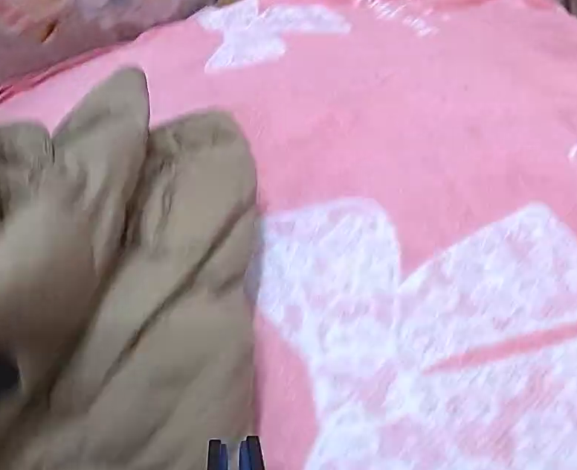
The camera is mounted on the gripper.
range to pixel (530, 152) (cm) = 33
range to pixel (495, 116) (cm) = 38
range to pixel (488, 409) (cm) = 19
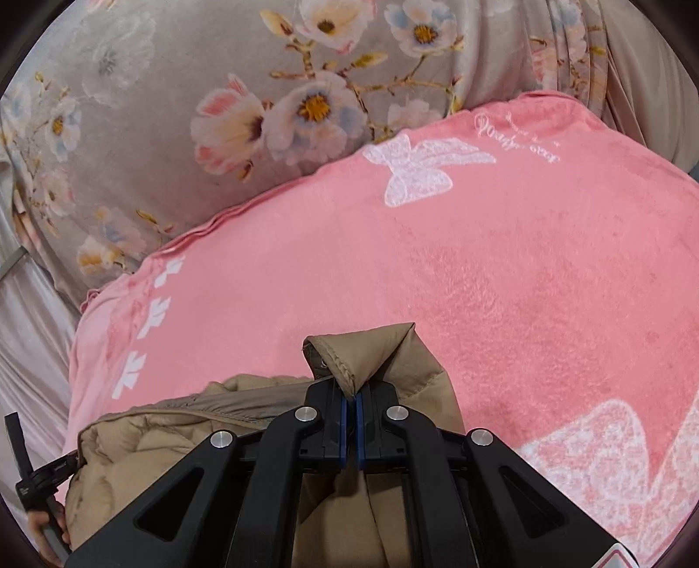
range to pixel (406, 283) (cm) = 26
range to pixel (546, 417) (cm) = 12
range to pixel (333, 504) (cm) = 12
